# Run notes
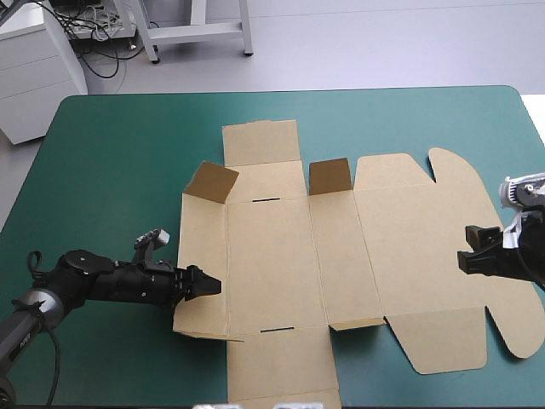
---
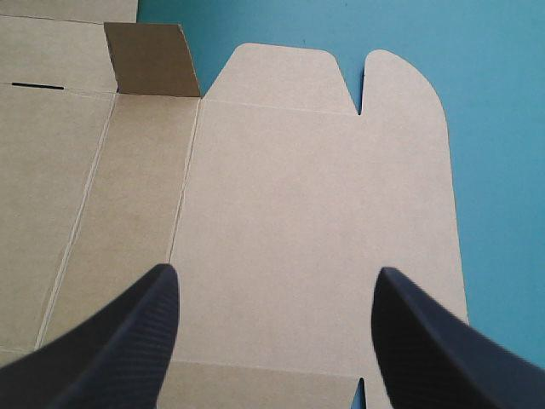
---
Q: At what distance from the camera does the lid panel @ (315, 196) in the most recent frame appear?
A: roughly 44.1cm
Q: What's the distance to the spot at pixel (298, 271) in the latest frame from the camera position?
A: roughly 40.5cm
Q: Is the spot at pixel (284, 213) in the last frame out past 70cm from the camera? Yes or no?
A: no
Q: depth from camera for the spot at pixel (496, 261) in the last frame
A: roughly 41.8cm
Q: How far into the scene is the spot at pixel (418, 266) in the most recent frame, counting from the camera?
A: roughly 41.3cm
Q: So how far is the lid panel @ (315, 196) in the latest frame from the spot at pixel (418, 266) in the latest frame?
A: roughly 12.2cm
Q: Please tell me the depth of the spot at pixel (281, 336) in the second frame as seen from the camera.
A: roughly 37.8cm
